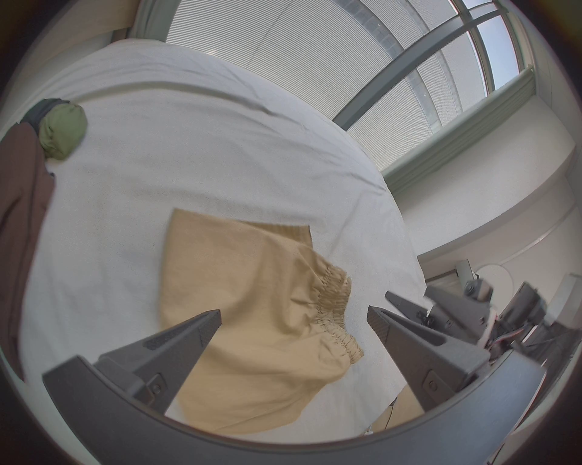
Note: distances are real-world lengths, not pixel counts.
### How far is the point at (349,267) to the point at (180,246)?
12.1 inches.

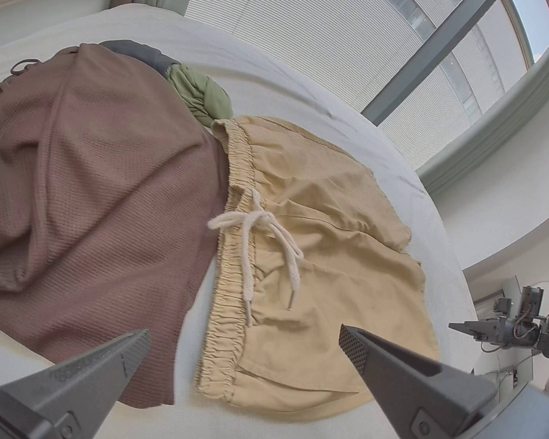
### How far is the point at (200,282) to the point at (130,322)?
2.6 inches.

